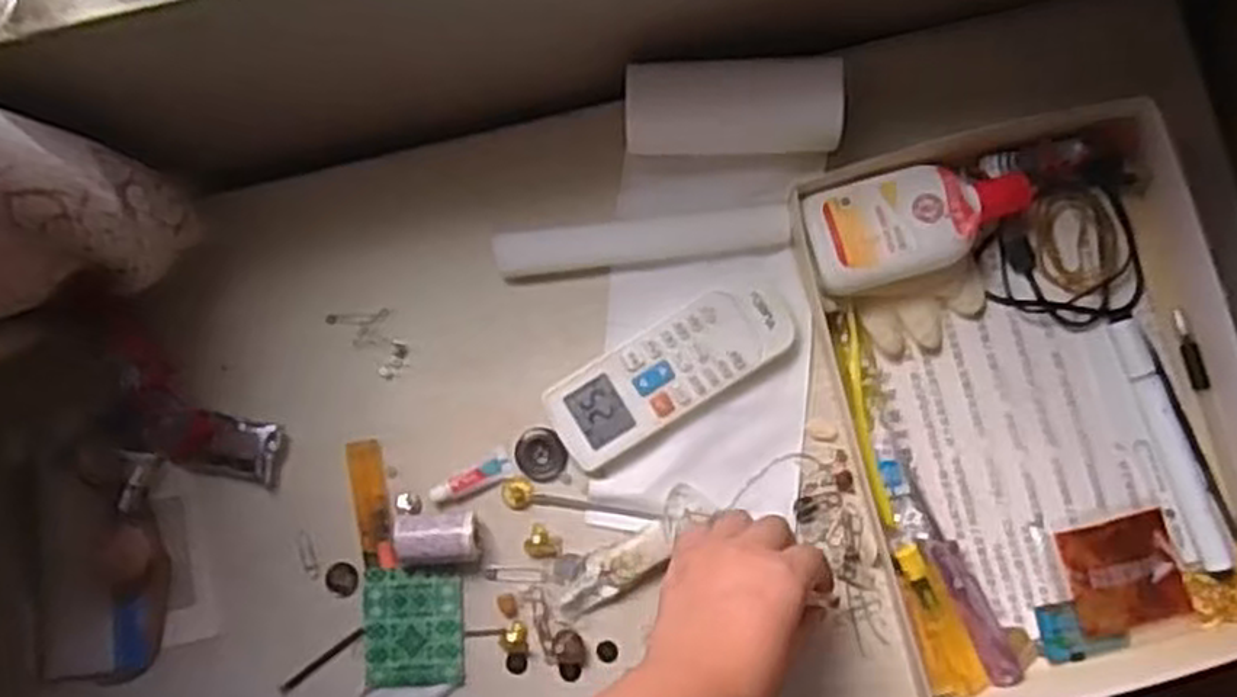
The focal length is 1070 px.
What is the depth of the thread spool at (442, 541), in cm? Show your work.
Opposite edges: (392, 543), (479, 536)
True span parallel to the image plane ~ 5.0 cm
Apparent span = sqrt((479 - 392)**2 + (543 - 536)**2) = 87 px
Depth = focal length * true span / apparent span = 1070 * 5.0 / 87 = 61.5 cm
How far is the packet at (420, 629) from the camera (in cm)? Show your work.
Opposite edges: (405, 570), (405, 687)
True span parallel to the image plane ~ 6.8 cm
Apparent span = 687 - 570 = 117 px
Depth = focal length * true span / apparent span = 1070 * 6.8 / 117 = 62.2 cm
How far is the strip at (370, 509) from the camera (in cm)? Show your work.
Opposite edges: (360, 439), (378, 565)
True span parallel to the image plane ~ 7.5 cm
Apparent span = sqrt((378 - 360)**2 + (565 - 439)**2) = 127 px
Depth = focal length * true span / apparent span = 1070 * 7.5 / 127 = 63.2 cm
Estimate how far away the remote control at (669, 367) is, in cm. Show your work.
Opposite edges: (558, 438), (782, 299)
True span parallel to the image plane ~ 15.3 cm
Apparent span = sqrt((782 - 558)**2 + (438 - 299)**2) = 264 px
Depth = focal length * true span / apparent span = 1070 * 15.3 / 264 = 62.0 cm
